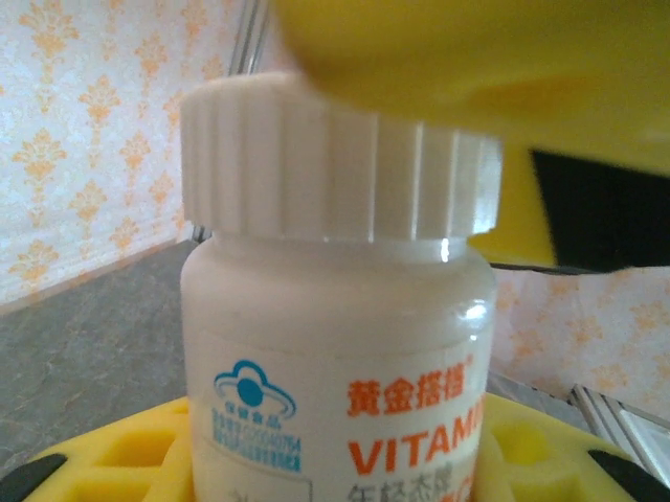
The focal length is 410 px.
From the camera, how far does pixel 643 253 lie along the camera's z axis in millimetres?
89

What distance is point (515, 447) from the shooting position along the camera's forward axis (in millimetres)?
74

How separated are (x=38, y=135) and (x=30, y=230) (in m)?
0.105

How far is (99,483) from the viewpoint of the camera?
0.200ft

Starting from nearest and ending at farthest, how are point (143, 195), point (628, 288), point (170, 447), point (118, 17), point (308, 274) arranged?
point (308, 274) < point (170, 447) < point (118, 17) < point (143, 195) < point (628, 288)

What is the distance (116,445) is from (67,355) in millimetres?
406

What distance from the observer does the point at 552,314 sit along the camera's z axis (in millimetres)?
691

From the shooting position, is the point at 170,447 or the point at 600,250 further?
the point at 600,250

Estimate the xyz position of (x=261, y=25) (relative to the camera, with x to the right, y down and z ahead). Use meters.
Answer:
(-0.111, -0.366, 0.661)

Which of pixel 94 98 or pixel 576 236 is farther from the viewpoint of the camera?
pixel 94 98

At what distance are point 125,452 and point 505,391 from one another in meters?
0.642

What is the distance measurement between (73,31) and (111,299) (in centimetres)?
29.6

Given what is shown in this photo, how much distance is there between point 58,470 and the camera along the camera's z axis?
0.205 feet

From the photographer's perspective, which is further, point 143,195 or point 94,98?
point 143,195

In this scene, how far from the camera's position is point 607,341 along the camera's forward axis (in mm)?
680

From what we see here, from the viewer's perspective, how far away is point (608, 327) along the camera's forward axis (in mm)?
674

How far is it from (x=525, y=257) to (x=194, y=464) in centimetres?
7.5

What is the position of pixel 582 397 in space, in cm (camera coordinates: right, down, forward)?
(41.8, 24.2, 67.5)

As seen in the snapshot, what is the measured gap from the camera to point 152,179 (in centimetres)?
61.1

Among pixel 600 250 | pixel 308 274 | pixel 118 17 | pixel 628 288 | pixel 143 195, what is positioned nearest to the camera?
pixel 308 274

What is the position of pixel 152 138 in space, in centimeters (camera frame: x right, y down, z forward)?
(-25.0, -16.0, 57.7)

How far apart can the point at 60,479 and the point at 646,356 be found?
83.9cm

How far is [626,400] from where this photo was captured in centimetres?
69.7
